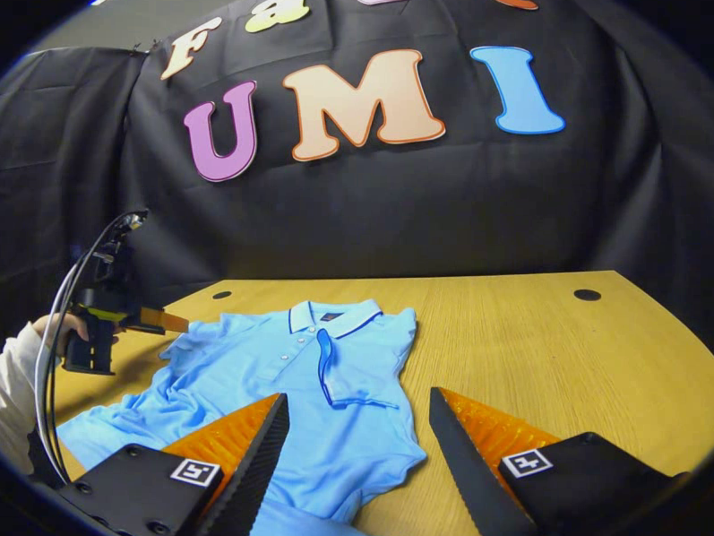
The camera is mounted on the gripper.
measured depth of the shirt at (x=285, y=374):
33.9 cm
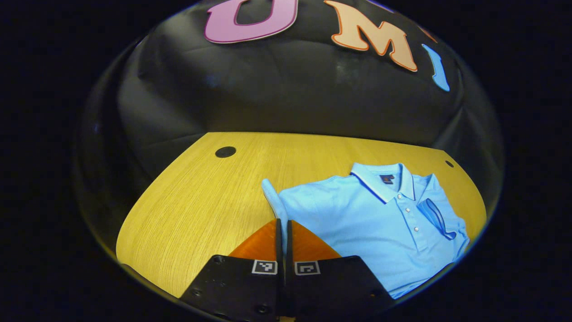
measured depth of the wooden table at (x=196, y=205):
18.8 cm
